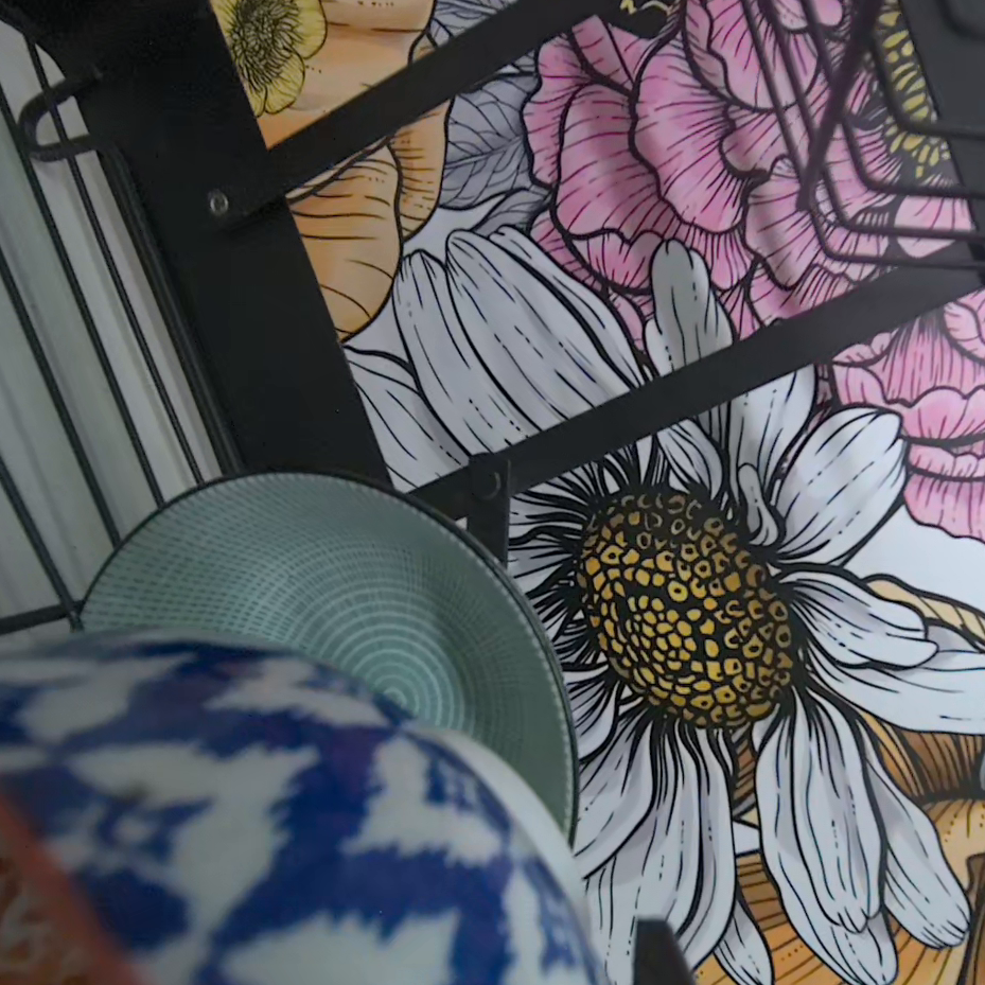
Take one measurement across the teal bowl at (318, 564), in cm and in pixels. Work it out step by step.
True span ≈ 8.7 cm
Edge pixels: (146, 519), (566, 700)
Apparent span = √((566 - 146)² + (700 - 519)²) = 457 px
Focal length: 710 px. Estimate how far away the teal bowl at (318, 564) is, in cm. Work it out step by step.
Distance from the camera = focal length · true span / apparent span = 710 · 8.7 / 457 = 13.5 cm
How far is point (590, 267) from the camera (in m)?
0.29
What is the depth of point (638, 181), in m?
0.28
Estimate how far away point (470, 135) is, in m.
0.29
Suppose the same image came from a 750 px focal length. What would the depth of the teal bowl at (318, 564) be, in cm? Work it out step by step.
Distance from the camera = focal length · true span / apparent span = 750 · 8.7 / 457 = 14.3 cm
